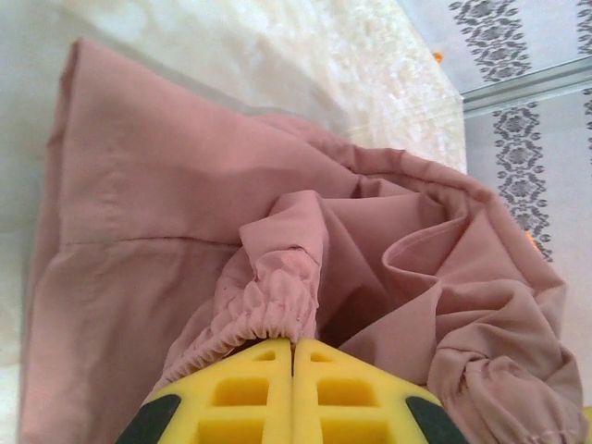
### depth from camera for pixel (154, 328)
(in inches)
approximately 5.7 inches

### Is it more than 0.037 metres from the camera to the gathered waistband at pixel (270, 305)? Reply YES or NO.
YES

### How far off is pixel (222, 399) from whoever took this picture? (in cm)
approximately 7.1 centimetres

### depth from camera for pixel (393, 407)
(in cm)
approximately 6.1 centimetres

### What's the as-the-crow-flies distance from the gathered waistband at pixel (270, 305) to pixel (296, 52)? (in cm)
approximately 21.6 centimetres

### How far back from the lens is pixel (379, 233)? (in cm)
approximately 20.0 centimetres

